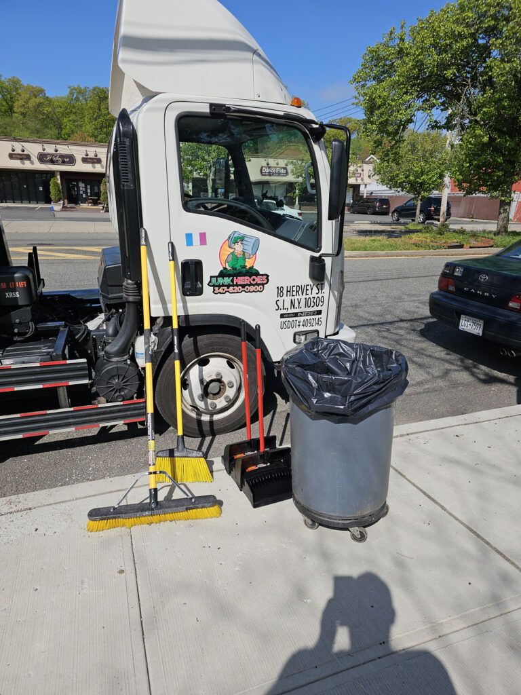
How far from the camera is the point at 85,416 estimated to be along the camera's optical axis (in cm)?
356

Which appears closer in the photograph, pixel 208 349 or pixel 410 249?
pixel 208 349

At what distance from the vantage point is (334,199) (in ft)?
12.0

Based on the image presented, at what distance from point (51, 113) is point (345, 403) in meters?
81.2

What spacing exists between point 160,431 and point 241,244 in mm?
1854

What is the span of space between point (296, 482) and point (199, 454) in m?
0.79

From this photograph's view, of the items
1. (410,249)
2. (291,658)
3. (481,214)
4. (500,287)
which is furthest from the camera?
(481,214)

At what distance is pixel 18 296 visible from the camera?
155 inches

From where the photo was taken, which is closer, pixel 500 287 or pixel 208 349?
pixel 208 349

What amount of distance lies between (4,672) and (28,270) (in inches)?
115

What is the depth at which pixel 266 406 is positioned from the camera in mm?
4832

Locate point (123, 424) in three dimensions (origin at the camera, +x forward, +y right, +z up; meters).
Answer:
(4.45, -1.27, -0.71)

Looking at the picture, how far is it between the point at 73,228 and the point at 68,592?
2303cm

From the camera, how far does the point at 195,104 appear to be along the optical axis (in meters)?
3.39

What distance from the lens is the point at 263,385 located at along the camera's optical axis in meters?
3.99

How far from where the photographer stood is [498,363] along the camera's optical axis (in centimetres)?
625

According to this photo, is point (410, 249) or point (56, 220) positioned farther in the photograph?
point (56, 220)

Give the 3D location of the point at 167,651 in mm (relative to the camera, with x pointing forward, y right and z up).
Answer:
(2219, -428, -1405)

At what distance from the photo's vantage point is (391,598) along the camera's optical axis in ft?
8.33

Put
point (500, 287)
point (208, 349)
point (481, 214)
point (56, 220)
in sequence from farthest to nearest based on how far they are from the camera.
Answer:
point (481, 214), point (56, 220), point (500, 287), point (208, 349)

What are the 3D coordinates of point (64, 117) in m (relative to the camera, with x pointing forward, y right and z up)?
(73.25, -29.94, 35.00)

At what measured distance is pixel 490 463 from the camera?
3.79 m

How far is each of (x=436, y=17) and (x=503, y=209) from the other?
8.23 meters
